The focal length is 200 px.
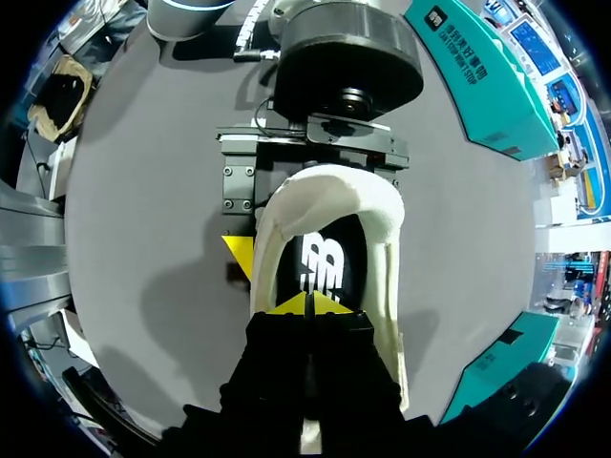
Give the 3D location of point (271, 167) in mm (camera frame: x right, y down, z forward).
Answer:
(-35, -47, 177)

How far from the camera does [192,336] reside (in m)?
0.15

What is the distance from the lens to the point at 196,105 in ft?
0.55

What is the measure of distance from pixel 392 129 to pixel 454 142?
11.7 centimetres

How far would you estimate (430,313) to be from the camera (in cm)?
19.6

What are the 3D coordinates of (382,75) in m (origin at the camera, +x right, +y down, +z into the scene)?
(0.028, -0.056, 0.061)

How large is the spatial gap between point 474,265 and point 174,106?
43.8 cm

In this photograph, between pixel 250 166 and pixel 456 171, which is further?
pixel 456 171

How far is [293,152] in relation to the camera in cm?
18.1

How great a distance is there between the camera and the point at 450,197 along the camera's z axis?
21.2cm

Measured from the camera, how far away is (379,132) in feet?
0.39

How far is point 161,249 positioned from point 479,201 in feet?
1.33

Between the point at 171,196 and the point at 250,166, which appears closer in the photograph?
the point at 250,166

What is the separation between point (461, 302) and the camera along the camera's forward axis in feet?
0.68

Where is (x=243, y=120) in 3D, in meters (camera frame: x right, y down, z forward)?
(-0.065, -0.097, 0.175)

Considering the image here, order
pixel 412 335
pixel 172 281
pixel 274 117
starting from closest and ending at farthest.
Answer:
pixel 274 117, pixel 172 281, pixel 412 335

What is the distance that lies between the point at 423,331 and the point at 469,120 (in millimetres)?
316

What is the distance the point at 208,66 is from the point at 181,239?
0.679ft

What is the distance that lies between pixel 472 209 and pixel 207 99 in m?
0.36

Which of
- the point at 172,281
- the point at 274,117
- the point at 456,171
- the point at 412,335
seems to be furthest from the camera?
the point at 456,171

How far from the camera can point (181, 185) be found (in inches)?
6.33

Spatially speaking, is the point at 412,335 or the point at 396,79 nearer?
the point at 396,79

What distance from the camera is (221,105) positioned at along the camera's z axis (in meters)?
0.17
